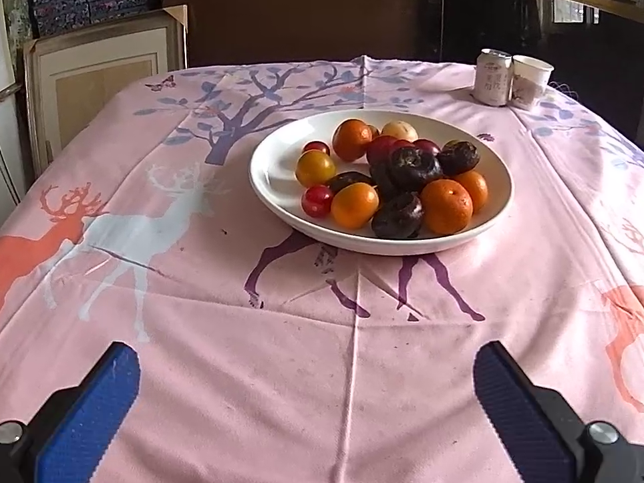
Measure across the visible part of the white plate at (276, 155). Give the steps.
Real size ≈ 24.6 cm
Opposite edges: (249, 165), (510, 199)
Apparent size = √((510 − 249)² + (199 − 165)²) = 263 px
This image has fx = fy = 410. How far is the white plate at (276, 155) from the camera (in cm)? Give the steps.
Distance from the camera = focal length × real size / apparent size = 410 × 24.6 / 263 = 38.3 cm
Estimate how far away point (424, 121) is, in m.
0.469
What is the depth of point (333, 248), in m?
0.335
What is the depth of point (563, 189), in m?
0.411
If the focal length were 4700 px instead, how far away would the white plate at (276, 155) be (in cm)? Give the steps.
Distance from the camera = focal length × real size / apparent size = 4700 × 24.6 / 263 = 439.6 cm
